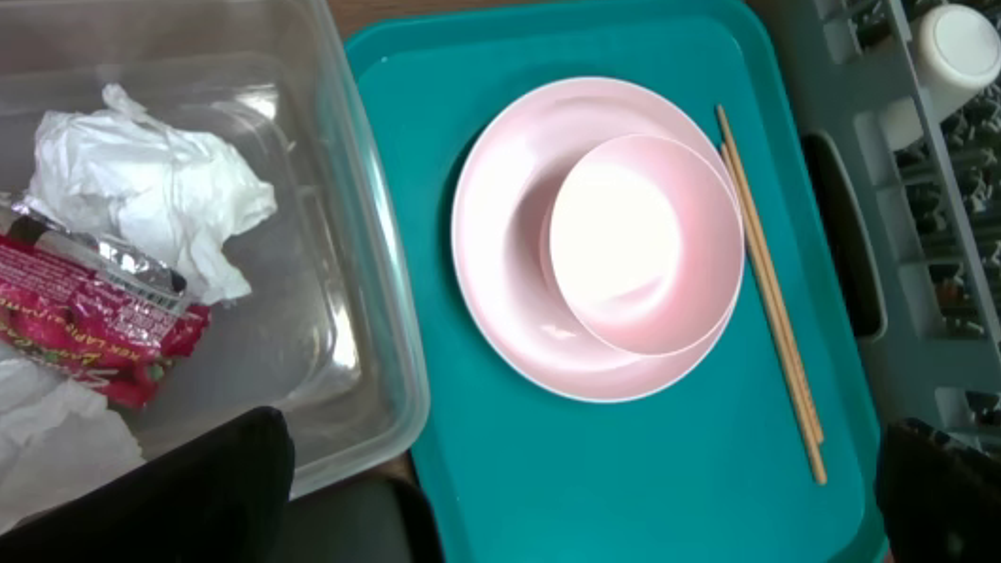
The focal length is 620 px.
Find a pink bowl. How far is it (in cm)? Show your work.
Position in the image: (646, 235)
Endpoints: (645, 136), (645, 354)
Size in pixels = 354 - 136 = 218 px
True size ≈ 12.2 cm
Depth = focal length · true size / size in pixels = 620 · 12.2 / 218 = 34.7 cm
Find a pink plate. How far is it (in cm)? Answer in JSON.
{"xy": [588, 110], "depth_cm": 36.5}
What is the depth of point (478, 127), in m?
0.351
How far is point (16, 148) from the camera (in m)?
0.260
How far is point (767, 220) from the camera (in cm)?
42.7
